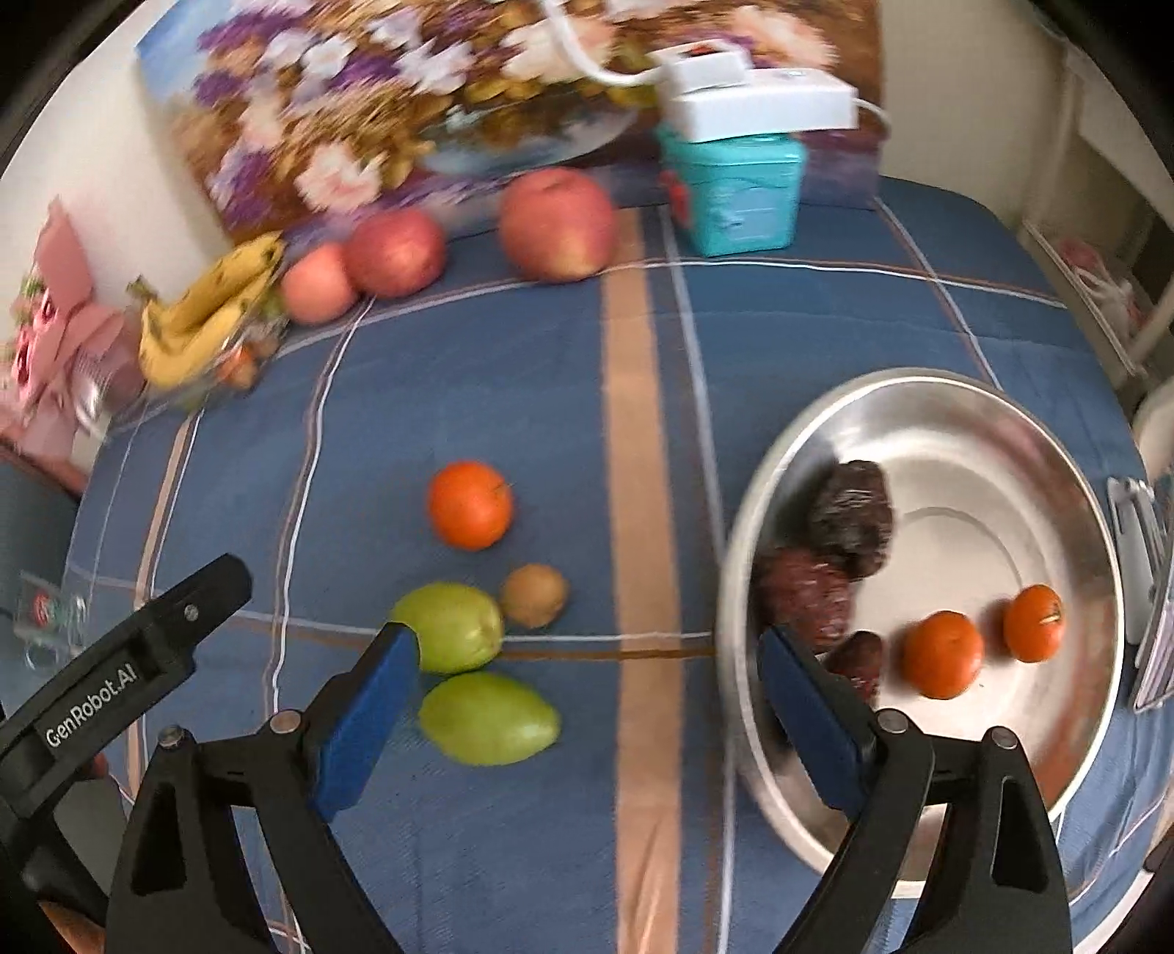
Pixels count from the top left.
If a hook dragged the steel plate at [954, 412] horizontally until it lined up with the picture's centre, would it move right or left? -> Left.
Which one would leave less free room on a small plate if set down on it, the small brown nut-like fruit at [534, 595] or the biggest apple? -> The biggest apple.
